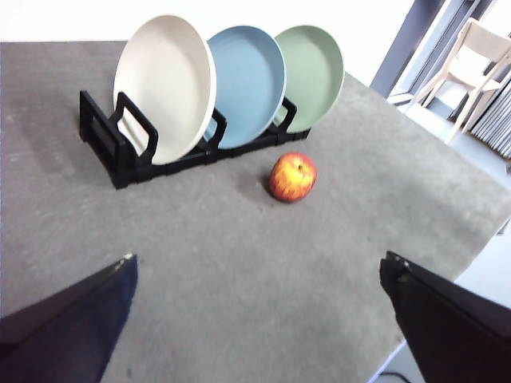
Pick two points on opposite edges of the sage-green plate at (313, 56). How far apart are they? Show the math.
True size ≈ 17.8 cm
Edges: (306, 25), (318, 119)
Size in the image = sqrt((318 - 306)^2 + (119 - 25)^2) = 95 px
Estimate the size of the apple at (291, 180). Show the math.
True size ≈ 7.8 cm
Edges: (283, 200), (302, 154)
Size in the image = sqrt((302 - 283)^2 + (200 - 154)^2) = 50 px
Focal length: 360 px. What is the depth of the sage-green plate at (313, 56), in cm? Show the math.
Distance from the camera = focal length * true size / size in the image = 360 * 17.8 / 95 = 67.5 cm
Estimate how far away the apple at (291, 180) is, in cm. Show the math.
Distance from the camera = focal length * true size / size in the image = 360 * 7.8 / 50 = 56.2 cm
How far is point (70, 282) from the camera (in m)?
0.381
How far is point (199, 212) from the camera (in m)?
0.507
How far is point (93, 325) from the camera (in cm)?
10.0
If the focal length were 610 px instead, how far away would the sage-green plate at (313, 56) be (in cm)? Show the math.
Distance from the camera = focal length * true size / size in the image = 610 * 17.8 / 95 = 114.3 cm
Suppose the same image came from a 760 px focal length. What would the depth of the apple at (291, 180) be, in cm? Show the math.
Distance from the camera = focal length * true size / size in the image = 760 * 7.8 / 50 = 118.6 cm
